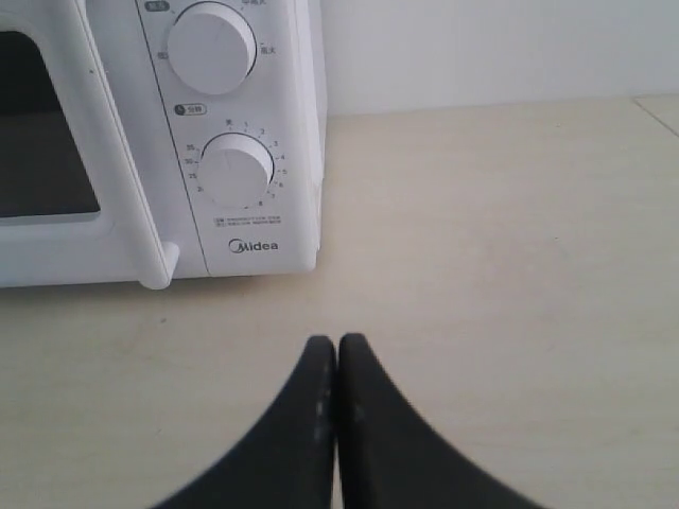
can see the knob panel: Y
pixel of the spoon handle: not found
